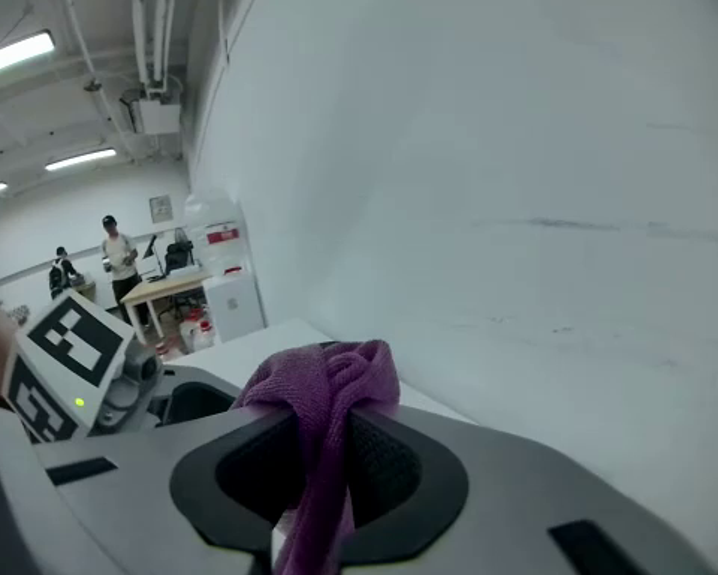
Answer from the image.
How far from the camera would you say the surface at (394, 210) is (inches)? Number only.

15.4

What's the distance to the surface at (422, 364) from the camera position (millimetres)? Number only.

422

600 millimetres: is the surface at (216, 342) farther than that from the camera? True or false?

true

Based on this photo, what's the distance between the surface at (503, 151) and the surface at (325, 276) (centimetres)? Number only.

49.4

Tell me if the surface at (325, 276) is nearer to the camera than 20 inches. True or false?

false

